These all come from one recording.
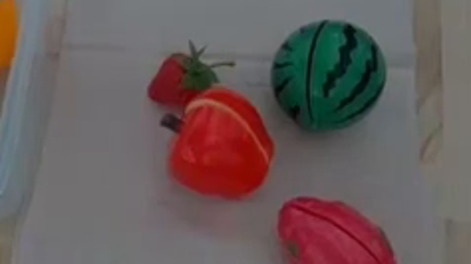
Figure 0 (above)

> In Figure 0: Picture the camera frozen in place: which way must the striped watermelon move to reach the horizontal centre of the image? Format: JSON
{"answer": "left"}
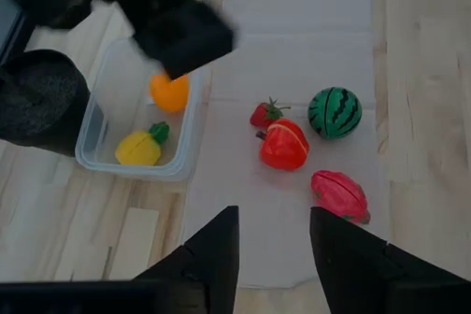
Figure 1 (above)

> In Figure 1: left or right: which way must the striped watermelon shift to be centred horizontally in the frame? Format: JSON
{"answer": "left"}
